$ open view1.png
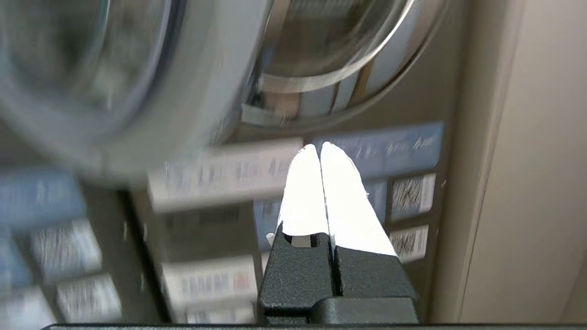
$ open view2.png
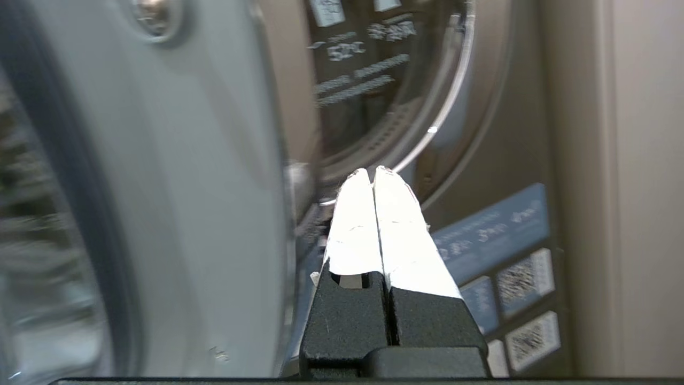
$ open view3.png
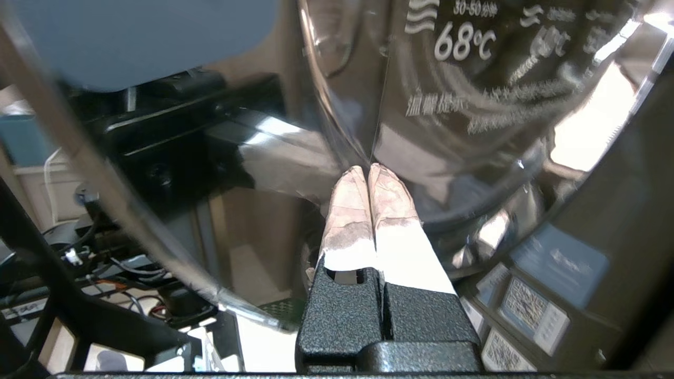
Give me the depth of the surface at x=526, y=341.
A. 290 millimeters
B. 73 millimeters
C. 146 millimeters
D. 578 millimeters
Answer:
D
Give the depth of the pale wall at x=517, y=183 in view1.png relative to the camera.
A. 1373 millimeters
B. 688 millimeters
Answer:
B
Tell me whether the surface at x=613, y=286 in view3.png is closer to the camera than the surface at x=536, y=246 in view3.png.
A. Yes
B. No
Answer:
A
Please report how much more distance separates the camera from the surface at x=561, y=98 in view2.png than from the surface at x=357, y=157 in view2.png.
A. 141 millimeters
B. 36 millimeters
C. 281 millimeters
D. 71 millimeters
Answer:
D
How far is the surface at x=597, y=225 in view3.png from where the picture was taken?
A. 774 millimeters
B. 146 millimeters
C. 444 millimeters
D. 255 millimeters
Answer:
C
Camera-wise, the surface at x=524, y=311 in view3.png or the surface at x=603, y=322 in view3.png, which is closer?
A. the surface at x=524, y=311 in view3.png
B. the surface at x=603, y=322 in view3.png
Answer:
B
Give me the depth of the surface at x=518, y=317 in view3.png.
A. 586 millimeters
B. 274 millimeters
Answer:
A
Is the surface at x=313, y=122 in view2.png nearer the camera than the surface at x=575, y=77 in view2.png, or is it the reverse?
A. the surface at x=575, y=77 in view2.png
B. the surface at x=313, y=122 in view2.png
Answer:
B
